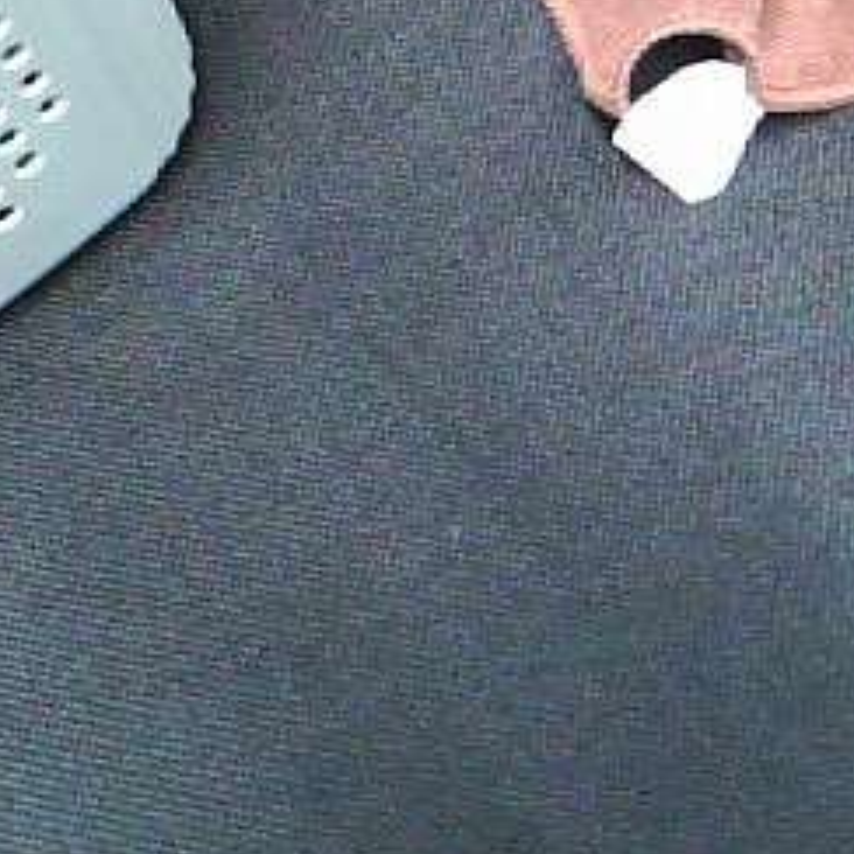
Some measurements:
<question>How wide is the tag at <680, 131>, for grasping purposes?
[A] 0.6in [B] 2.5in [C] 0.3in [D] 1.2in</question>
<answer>[D]</answer>
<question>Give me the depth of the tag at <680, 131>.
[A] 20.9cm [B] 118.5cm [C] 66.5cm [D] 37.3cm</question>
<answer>[D]</answer>
